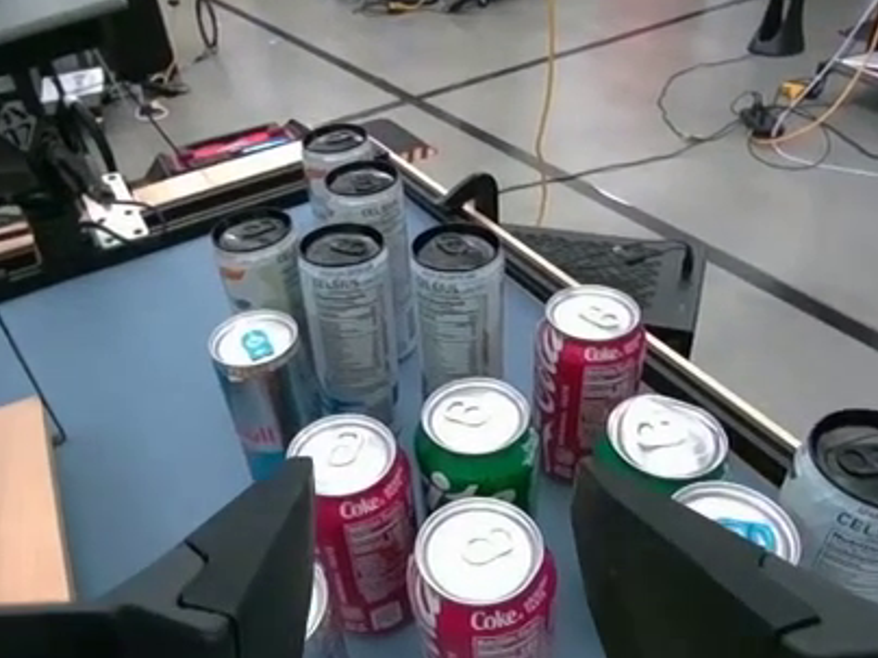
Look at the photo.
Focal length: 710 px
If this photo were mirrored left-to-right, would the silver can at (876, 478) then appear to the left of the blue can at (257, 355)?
yes
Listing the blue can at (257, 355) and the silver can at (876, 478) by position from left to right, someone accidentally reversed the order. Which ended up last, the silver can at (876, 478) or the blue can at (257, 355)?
the blue can
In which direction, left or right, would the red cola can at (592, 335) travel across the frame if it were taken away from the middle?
right
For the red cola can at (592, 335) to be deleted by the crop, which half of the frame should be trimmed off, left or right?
right
